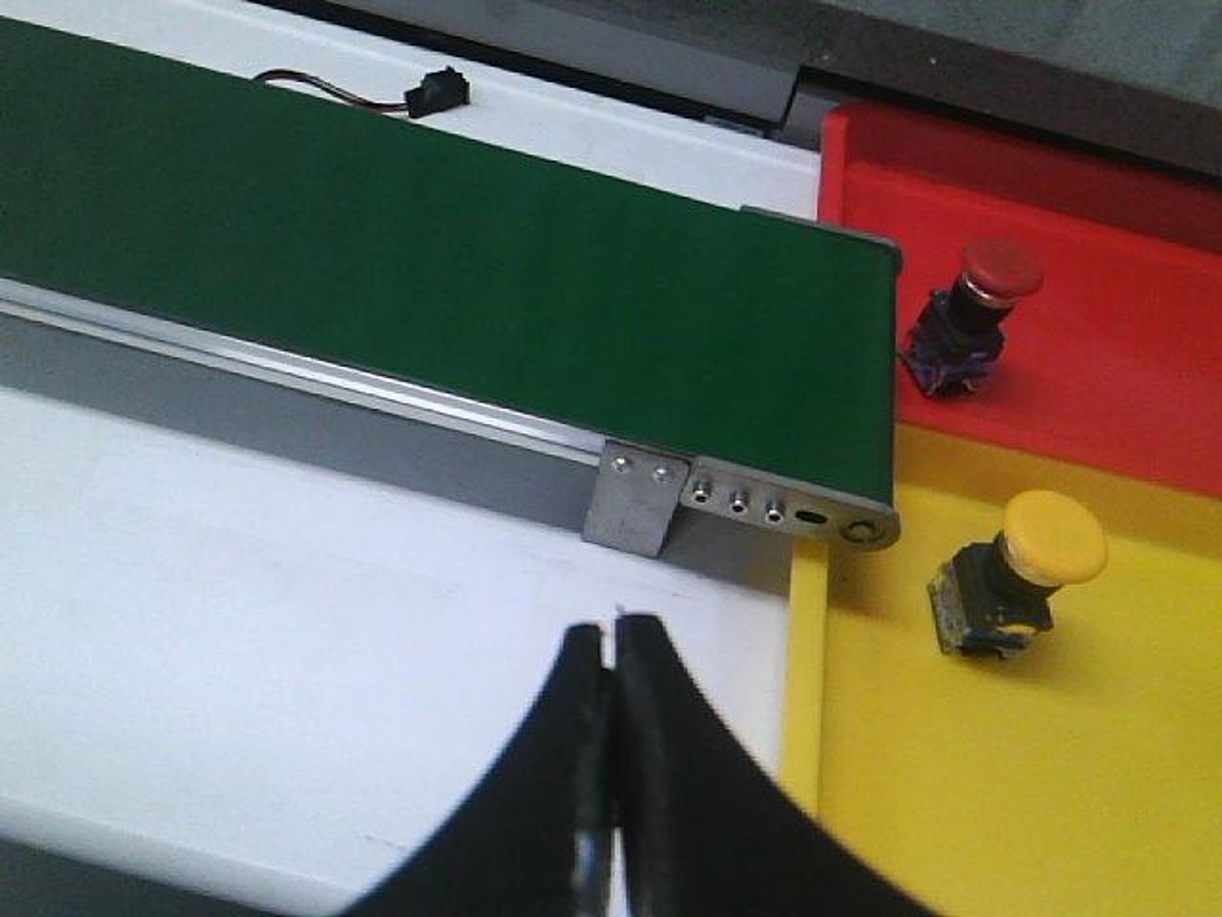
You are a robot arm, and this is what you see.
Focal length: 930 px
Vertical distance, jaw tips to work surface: 23.1 cm.
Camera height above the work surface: 34.2 cm.
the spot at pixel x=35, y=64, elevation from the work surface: 7.6 cm.
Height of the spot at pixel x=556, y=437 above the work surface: 6.2 cm.
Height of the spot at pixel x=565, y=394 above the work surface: 6.9 cm.
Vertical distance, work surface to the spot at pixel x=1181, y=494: 3.3 cm.
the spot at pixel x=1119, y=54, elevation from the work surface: 9.4 cm.
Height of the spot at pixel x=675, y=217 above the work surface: 7.0 cm.
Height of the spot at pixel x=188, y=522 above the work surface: 0.0 cm.
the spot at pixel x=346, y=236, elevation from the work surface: 7.0 cm.
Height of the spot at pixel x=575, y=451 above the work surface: 5.7 cm.
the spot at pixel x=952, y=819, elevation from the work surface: 0.0 cm.
